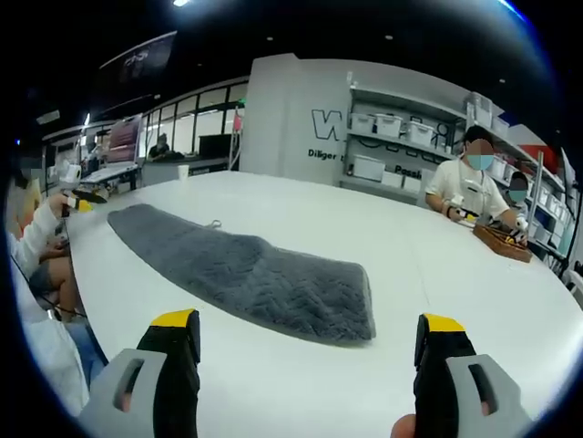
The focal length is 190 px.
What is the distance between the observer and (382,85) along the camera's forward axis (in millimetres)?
2066

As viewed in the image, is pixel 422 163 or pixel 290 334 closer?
pixel 290 334

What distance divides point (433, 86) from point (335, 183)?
229.4 centimetres

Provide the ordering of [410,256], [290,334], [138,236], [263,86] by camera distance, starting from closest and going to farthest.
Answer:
[290,334], [138,236], [410,256], [263,86]

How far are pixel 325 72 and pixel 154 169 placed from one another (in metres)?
2.910

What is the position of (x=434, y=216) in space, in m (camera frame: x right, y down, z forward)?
(0.714, -0.058, 0.861)

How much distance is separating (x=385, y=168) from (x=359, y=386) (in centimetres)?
279.9

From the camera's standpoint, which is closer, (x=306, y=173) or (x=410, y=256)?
(x=410, y=256)

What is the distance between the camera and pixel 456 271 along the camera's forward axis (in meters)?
0.360

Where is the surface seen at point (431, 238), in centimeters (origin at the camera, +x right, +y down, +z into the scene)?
(44.3, 3.8, 55.0)

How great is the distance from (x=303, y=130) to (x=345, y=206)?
236.8cm

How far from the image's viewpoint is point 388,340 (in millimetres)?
197

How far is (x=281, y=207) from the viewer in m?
0.650

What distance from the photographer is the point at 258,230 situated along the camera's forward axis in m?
0.460

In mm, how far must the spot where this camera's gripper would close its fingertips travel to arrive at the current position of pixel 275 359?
100

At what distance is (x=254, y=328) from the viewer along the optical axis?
203 millimetres

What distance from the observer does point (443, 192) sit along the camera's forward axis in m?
1.004

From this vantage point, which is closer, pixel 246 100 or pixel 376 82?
pixel 376 82

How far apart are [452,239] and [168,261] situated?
2.832 ft

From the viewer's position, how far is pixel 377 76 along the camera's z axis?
2026 mm

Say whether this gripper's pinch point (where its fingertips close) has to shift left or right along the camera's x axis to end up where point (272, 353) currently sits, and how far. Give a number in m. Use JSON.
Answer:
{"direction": "left", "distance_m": 0.042}

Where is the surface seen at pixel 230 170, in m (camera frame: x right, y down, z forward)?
(-1.178, -0.960, 2.987)

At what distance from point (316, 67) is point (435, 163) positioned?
2.322m

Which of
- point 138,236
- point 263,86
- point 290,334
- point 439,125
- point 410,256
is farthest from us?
point 263,86

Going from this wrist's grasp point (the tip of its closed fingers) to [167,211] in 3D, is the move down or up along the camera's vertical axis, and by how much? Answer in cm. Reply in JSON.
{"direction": "up", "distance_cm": 10.7}

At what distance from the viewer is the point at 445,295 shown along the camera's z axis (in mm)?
280

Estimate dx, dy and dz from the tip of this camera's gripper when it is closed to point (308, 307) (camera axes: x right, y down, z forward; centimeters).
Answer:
(-0.2, 4.5, 10.1)
